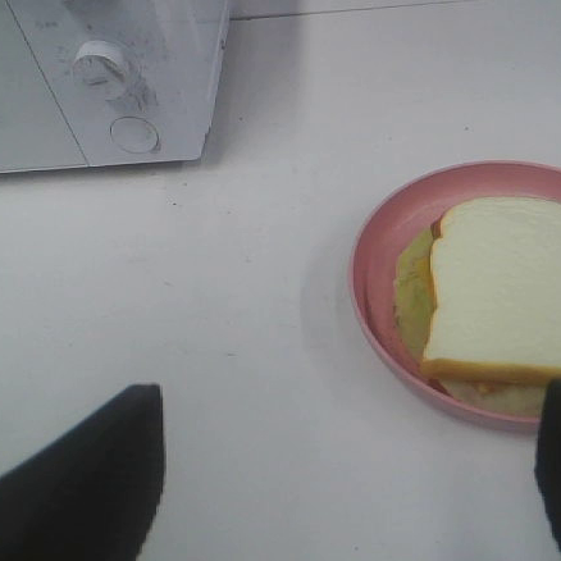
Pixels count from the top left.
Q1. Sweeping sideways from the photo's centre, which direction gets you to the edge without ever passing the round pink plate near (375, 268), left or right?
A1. left

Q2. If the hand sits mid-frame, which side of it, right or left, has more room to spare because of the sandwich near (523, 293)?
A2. left

